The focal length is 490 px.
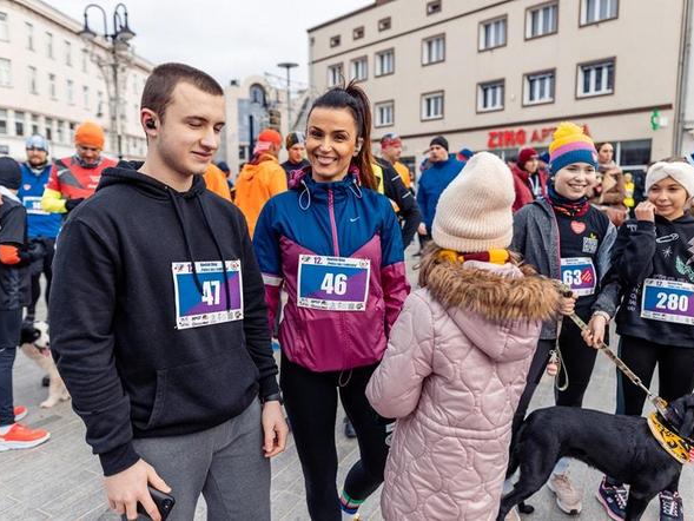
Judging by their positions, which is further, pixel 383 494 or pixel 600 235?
pixel 600 235

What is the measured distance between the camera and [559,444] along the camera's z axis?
235 centimetres

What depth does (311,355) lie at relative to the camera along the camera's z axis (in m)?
2.06

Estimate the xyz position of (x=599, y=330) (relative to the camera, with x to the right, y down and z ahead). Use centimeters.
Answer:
(132, 37, 253)

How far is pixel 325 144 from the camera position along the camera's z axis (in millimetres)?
2112

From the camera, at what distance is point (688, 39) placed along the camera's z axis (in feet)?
56.1

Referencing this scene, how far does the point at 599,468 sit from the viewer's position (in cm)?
242

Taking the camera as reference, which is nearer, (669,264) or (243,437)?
(243,437)

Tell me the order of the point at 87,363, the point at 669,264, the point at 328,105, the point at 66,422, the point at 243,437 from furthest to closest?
the point at 66,422, the point at 669,264, the point at 328,105, the point at 243,437, the point at 87,363

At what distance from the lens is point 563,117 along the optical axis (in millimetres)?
20451

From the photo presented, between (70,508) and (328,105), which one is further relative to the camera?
(70,508)

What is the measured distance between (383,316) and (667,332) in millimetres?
1678

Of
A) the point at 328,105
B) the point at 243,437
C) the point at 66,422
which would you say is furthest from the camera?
the point at 66,422

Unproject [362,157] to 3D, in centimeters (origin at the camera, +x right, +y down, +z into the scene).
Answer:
(7, -50, 235)

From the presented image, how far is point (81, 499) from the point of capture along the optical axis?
2857 millimetres

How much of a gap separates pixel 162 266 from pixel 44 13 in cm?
4786

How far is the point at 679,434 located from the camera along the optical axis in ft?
7.68

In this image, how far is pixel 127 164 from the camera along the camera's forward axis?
159 cm

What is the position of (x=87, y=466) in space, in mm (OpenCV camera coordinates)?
(-1714, 1358, 3219)

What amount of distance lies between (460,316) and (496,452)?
54 cm

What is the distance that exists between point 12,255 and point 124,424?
9.02ft

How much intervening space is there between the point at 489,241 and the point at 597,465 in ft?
4.93

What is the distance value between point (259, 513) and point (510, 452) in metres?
1.34
